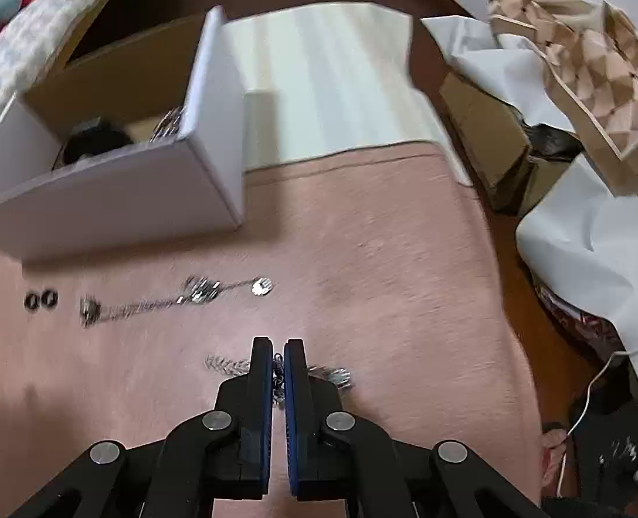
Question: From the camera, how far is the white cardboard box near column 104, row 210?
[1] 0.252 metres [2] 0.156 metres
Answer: 2

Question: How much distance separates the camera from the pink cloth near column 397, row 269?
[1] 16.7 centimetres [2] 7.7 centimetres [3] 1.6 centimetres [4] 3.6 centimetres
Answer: 1

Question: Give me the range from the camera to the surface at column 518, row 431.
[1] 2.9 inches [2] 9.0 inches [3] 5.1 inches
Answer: 3

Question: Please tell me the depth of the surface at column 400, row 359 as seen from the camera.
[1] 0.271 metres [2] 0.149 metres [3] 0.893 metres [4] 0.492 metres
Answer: 2

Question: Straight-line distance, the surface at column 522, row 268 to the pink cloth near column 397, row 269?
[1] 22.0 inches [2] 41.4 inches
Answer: 1

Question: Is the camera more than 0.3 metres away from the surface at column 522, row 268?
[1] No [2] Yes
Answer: 2

